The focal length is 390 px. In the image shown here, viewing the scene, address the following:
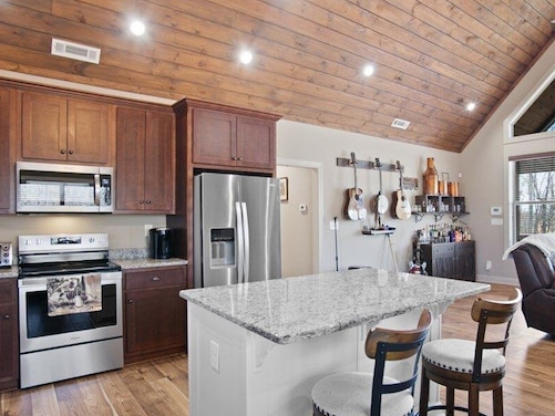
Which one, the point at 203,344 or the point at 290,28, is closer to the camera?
the point at 203,344

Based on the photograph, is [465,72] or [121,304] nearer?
[121,304]

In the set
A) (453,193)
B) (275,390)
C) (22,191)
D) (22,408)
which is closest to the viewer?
(275,390)

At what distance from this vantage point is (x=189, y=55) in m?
3.90

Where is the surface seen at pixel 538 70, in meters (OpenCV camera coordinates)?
(4.38, -2.31, 6.53)

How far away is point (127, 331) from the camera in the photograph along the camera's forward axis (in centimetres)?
343

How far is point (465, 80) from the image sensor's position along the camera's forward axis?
6051mm

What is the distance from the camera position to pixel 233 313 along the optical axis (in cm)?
164

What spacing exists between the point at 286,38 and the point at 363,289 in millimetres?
2941

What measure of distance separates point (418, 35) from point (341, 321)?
4.42 meters

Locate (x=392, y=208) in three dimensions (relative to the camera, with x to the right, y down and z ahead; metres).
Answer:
(1.94, 0.01, 6.53)

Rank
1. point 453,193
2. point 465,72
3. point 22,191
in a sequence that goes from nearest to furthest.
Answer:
point 22,191 < point 465,72 < point 453,193

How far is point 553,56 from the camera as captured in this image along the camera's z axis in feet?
20.9

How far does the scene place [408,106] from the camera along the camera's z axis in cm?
597

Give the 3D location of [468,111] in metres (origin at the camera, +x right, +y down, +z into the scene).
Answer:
(3.34, -1.69, 6.83)

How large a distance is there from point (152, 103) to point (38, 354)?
238cm

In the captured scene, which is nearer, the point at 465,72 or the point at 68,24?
the point at 68,24

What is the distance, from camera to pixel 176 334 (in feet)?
12.0

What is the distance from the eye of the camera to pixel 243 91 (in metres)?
4.53

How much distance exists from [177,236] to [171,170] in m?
0.66

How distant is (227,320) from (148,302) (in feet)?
6.85

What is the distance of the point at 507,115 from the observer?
6.98 meters

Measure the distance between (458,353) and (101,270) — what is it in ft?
9.01
